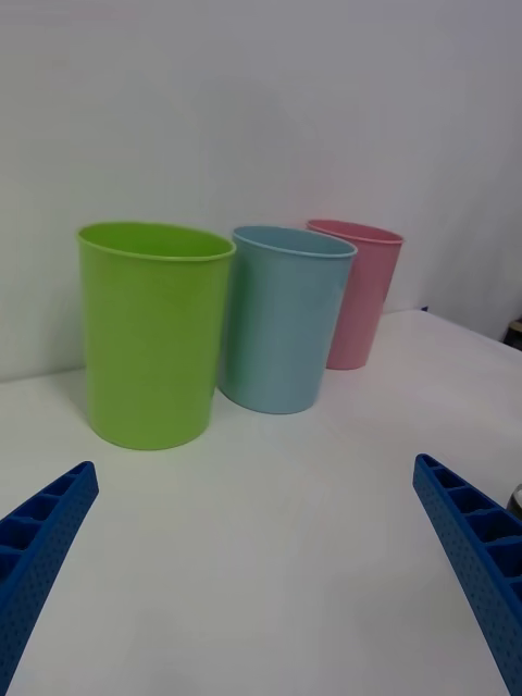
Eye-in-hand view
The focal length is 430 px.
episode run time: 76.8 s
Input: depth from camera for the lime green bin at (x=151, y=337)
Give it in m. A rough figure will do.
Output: roughly 0.40 m
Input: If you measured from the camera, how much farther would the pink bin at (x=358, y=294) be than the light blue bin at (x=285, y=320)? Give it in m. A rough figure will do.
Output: roughly 0.13 m
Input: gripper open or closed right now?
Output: Wide open
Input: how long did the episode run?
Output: 76.8 s
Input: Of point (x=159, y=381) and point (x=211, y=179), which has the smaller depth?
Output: point (x=159, y=381)
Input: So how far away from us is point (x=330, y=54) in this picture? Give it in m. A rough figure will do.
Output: roughly 0.60 m
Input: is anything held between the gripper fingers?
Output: No, there's nothing between the fingers.
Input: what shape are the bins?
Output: They're round tapered cylinders, wider at the top than at the base.
